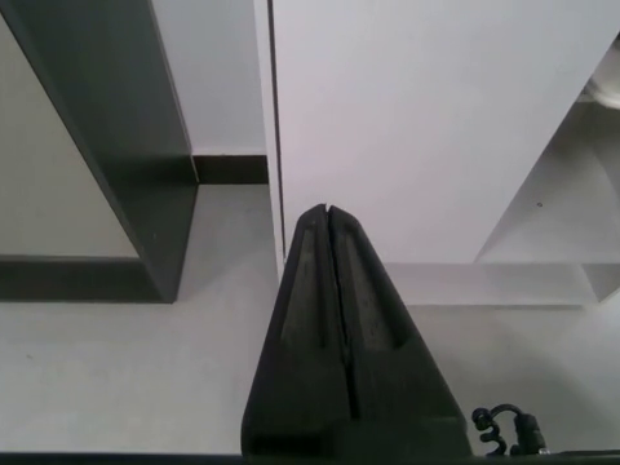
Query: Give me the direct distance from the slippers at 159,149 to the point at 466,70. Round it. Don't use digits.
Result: Slippers not found
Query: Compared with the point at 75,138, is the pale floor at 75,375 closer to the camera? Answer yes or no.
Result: No
